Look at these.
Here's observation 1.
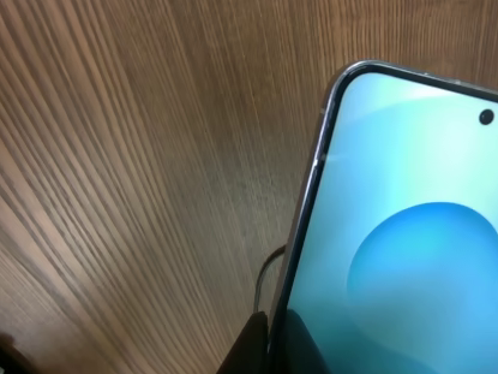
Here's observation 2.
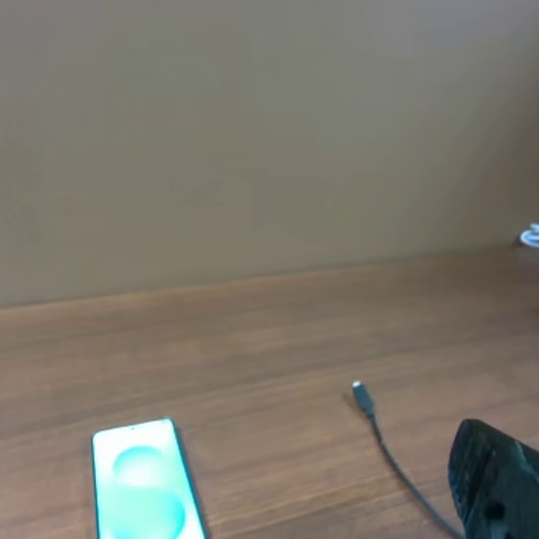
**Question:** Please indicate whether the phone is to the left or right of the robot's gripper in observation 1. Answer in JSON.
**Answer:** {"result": "right"}

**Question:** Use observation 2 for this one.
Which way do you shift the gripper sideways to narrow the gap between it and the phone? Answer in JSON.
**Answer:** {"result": "left"}

